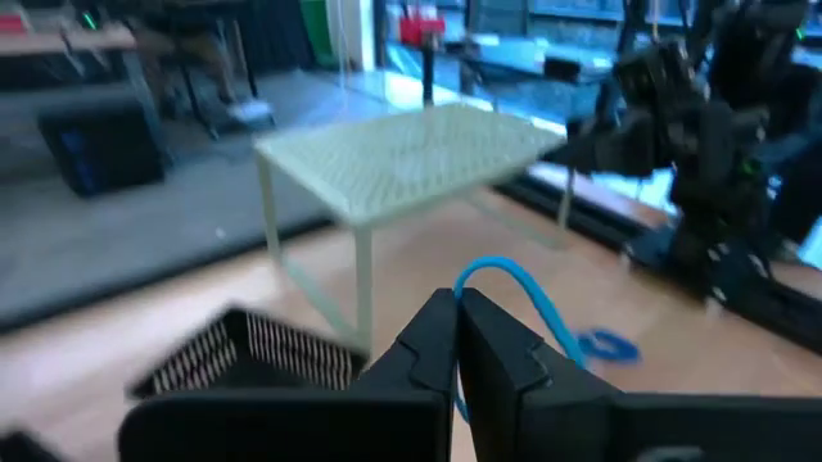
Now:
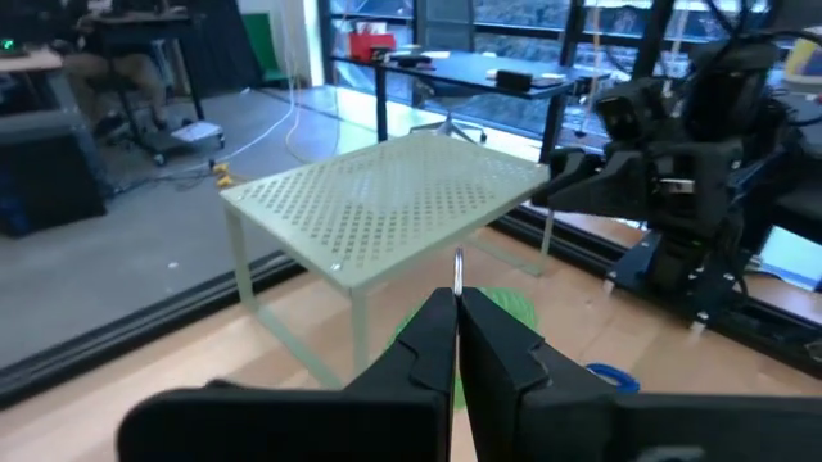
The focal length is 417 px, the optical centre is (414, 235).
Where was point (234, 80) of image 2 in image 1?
[288, 62]
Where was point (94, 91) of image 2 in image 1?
[161, 69]
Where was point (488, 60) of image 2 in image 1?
[538, 48]
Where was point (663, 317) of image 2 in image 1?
[678, 294]
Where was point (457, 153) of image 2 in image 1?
[482, 121]
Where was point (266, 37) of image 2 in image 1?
[322, 22]
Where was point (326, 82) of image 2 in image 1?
[376, 66]
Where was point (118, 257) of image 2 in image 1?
[172, 222]
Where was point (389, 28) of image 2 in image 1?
[440, 14]
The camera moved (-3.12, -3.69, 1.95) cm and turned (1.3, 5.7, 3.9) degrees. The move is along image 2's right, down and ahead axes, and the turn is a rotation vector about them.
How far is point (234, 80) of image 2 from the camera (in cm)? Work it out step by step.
Same point in image 1: (288, 62)
Lens distortion: small
With the camera's turn undone = (288, 62) rotated by (-1.3, -5.7, -3.9) degrees = (231, 77)
Disparity in x = 231 - 234 = -3 px, too small to triangulate
Depth: about 407.0 cm
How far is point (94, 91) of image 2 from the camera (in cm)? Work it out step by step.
Same point in image 1: (161, 69)
Lens distortion: small
With the camera's turn undone = (161, 69) rotated by (-1.3, -5.7, -3.9) degrees = (92, 89)
Disparity in x = 92 - 94 = -2 px, too small to triangulate
Depth: about 289.6 cm
